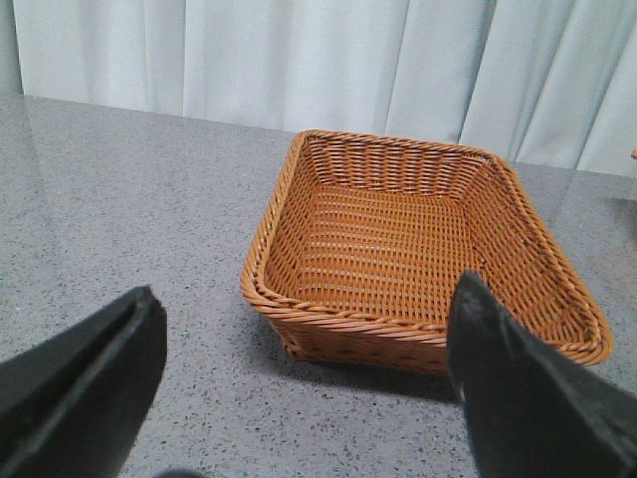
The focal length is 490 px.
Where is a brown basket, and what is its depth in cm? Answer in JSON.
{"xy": [418, 249], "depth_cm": 48.4}
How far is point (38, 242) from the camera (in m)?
0.443
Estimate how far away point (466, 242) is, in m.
0.506
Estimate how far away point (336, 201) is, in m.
0.556
